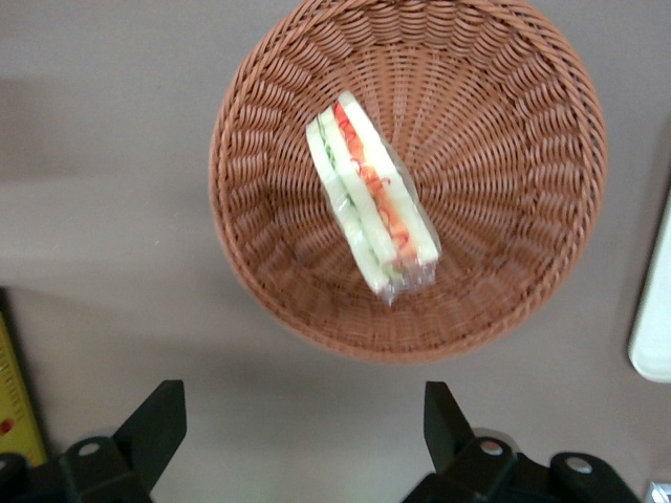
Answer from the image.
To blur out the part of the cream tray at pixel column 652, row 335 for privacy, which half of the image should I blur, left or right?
Right
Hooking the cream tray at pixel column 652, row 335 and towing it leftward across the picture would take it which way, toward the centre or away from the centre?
Toward the centre
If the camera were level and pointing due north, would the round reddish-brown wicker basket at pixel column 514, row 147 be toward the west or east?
East
